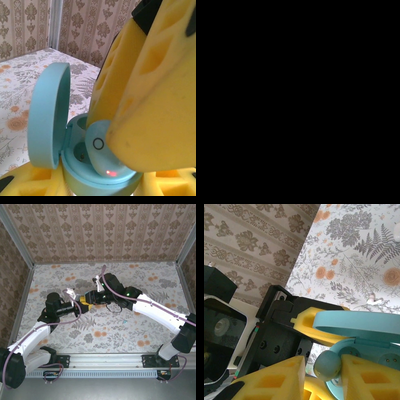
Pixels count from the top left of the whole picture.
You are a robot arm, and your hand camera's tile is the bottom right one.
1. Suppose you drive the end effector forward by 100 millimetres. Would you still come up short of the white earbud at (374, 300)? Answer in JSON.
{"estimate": true}
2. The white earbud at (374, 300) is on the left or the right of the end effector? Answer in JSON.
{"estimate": "right"}
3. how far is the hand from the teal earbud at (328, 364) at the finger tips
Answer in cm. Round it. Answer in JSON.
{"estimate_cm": 1}
